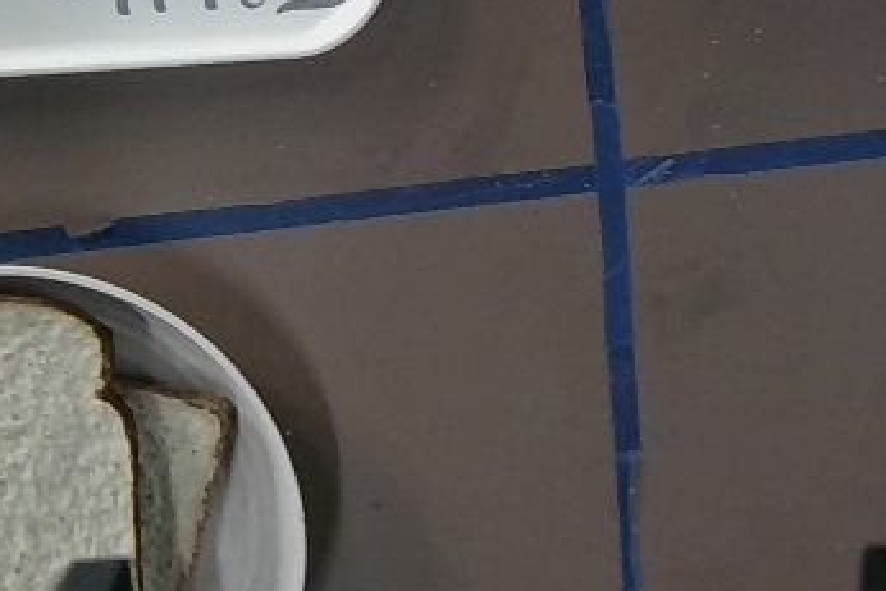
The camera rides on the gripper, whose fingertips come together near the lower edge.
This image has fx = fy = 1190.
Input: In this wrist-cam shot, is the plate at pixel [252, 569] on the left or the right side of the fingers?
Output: left
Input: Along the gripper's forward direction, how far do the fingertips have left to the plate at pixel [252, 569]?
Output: 9.8 inches
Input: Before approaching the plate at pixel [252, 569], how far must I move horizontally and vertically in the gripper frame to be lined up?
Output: left 2.6 inches, down 4.7 inches
